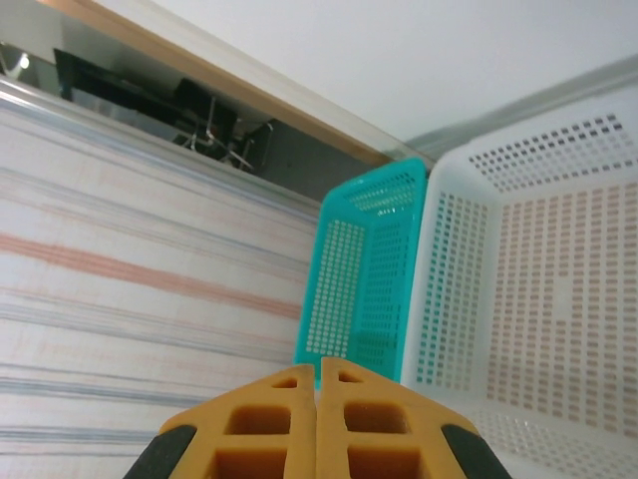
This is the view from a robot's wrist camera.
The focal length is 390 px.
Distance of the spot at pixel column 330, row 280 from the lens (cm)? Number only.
73.7
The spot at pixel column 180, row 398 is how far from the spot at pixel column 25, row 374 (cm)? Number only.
27.2
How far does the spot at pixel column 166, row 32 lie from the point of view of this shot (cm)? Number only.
54.7
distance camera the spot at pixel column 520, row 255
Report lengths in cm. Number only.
49.8
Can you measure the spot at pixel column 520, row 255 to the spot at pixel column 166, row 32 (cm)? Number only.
56.6
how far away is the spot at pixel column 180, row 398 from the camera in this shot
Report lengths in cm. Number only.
79.1
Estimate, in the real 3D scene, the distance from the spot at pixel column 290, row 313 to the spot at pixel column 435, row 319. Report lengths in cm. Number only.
49.2
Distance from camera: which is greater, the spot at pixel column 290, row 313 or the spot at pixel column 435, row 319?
spot at pixel column 290, row 313
